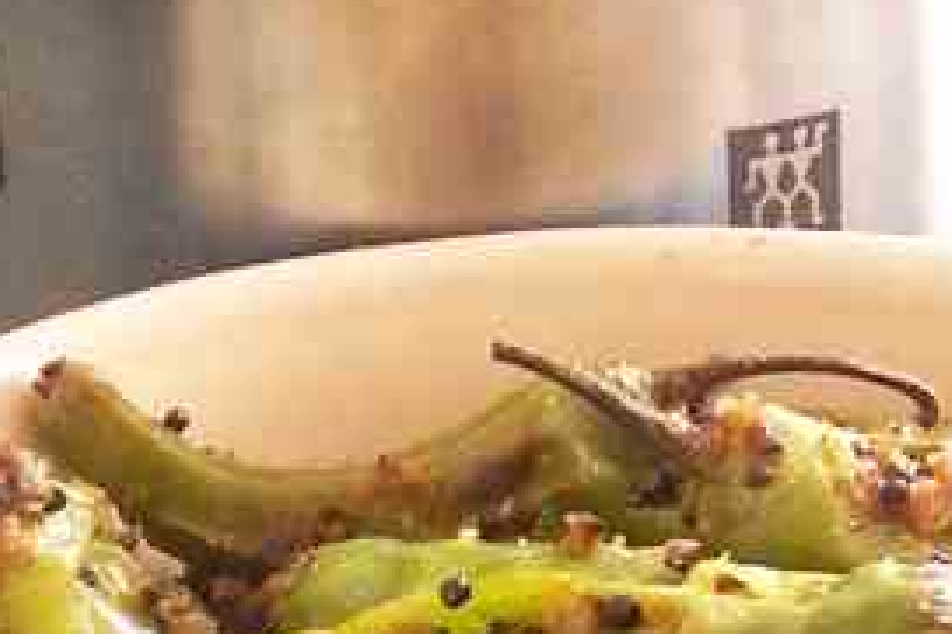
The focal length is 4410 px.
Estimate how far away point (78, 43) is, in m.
0.49
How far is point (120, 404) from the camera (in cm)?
46.6
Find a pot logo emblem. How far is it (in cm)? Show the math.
Location: (785, 173)
Opposite edges: (740, 225), (838, 110)
Size in pixels = sqrt((838 - 740)^2 + (225 - 110)^2) = 151 px
Actual size ≈ 1.8 cm
Depth = focal length * actual size / size in pixels = 4410 * 1.8 / 151 = 52.6 cm
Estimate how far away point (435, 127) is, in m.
0.50
